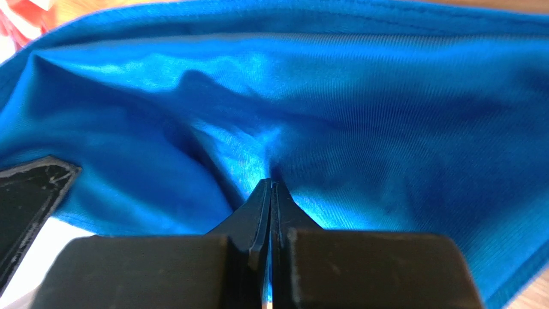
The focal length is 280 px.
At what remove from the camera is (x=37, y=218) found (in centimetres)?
11.3

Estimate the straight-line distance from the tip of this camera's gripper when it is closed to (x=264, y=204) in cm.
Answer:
4.3

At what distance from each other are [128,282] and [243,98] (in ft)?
0.28

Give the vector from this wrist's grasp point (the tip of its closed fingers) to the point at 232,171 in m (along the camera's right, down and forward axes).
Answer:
(-0.019, -0.008, -0.008)

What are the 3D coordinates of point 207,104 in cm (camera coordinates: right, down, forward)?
(-2.7, -2.1, 11.8)

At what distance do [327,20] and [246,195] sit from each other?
91mm

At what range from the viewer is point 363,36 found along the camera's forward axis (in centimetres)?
7.8

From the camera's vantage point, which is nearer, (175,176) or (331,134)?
(331,134)

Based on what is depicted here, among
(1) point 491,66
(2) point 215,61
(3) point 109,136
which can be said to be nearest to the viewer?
(1) point 491,66

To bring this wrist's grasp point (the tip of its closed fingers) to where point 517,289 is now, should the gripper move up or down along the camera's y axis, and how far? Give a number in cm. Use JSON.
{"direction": "down", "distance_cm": 2.5}

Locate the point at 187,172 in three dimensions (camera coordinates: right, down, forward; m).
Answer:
(-0.043, 0.010, 0.141)

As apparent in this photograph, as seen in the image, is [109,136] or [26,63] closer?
[26,63]

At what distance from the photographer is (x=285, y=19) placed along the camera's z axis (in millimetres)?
90

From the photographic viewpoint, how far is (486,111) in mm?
72

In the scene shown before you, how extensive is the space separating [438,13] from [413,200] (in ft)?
0.19

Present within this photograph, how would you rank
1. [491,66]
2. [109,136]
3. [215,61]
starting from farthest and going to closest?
[109,136]
[215,61]
[491,66]

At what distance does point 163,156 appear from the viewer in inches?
5.35

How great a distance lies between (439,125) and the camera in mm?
80

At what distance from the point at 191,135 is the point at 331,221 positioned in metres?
0.08

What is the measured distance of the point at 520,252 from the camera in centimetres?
8.1

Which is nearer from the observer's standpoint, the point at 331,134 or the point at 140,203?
the point at 331,134

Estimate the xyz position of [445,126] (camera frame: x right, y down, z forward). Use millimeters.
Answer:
(50, -8, 79)

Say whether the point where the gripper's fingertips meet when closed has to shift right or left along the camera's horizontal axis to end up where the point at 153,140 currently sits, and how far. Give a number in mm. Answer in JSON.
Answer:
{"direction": "left", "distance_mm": 56}

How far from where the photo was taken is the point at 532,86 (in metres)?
0.06

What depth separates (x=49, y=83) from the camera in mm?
106

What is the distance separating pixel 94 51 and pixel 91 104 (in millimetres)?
25
